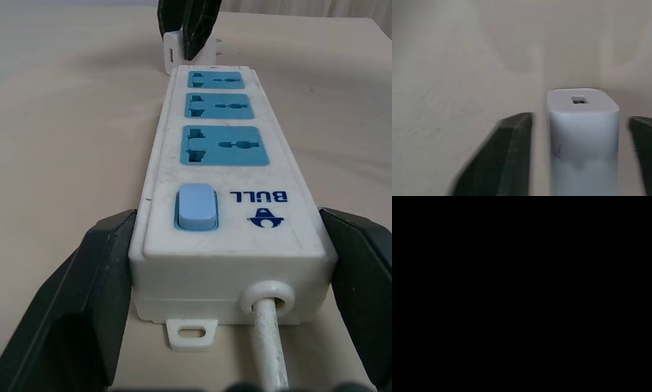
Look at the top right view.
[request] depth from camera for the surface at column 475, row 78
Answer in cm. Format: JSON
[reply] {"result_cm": 12.7}
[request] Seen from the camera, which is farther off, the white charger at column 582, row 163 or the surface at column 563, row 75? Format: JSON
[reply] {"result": "surface at column 563, row 75"}
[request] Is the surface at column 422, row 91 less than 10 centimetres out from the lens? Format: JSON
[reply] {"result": false}
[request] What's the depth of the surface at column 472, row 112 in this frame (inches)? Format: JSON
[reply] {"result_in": 5.1}
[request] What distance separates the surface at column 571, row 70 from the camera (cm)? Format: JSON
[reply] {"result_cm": 12.5}
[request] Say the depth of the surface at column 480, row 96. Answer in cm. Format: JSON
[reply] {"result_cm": 12.9}
